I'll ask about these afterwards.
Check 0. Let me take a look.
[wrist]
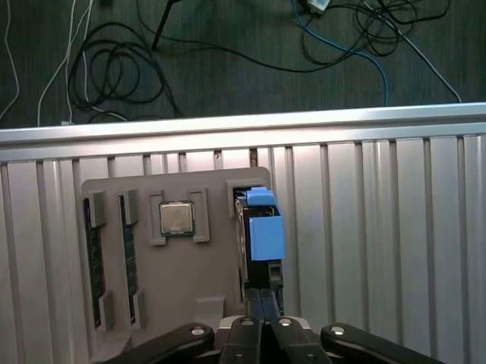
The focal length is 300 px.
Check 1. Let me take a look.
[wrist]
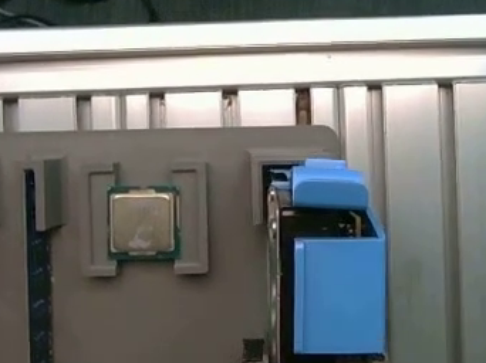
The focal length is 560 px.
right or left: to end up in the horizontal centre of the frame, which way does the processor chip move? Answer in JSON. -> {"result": "right"}
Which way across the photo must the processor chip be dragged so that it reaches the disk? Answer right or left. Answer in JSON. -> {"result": "right"}
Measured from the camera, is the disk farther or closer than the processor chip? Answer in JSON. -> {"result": "closer"}
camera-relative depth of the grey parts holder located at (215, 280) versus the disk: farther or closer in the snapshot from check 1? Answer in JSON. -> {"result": "farther"}
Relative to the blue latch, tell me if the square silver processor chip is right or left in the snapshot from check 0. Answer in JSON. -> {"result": "left"}
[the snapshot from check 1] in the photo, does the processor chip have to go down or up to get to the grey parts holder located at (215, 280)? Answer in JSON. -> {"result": "down"}
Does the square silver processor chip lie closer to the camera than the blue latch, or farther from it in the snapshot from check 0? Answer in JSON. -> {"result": "farther"}
